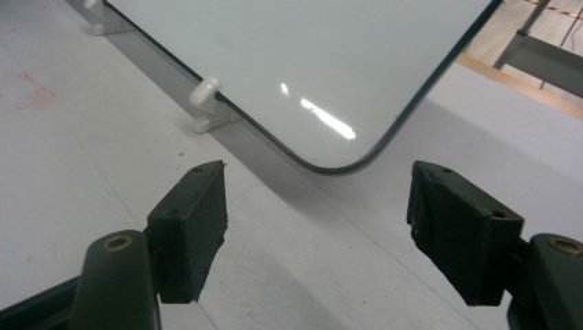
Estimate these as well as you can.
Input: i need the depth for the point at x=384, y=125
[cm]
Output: 15.6 cm.
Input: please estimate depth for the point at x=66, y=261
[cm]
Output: 14.1 cm.
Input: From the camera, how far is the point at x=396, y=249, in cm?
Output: 17.4 cm.
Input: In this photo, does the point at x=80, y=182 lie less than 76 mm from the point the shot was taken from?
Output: No.
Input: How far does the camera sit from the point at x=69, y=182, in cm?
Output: 17.1 cm.
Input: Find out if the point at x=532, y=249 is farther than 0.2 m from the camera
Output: No.
